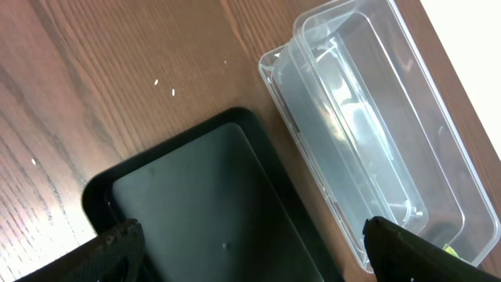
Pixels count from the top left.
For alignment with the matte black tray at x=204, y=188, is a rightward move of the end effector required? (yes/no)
no
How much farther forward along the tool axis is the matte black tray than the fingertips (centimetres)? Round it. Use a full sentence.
The fingertips would draw level with the matte black tray after a forward move of 17cm.
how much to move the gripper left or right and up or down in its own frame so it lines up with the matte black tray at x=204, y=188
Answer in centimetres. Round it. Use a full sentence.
To center the matte black tray at x=204, y=188 on the tool axis, the gripper moves 5cm to the left and 10cm down.
